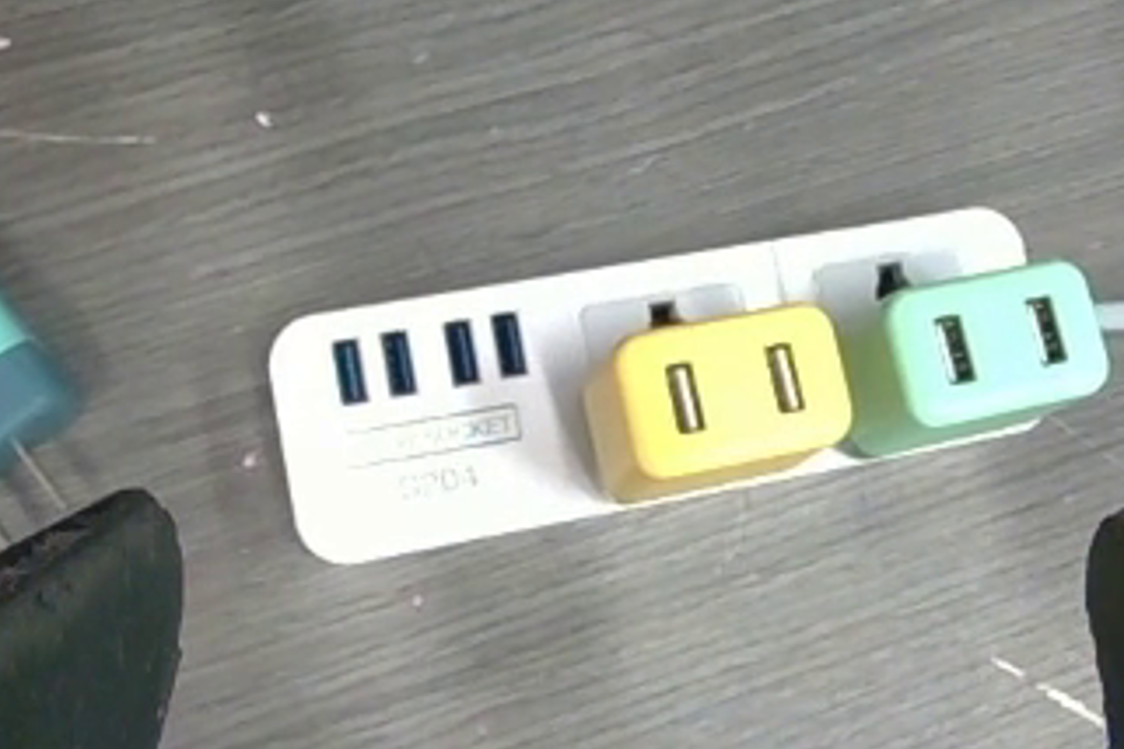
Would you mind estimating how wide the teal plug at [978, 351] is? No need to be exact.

0.03 meters

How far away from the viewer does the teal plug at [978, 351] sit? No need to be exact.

0.27 meters

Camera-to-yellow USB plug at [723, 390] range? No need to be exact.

0.26 meters

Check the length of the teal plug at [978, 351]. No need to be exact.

0.05 meters

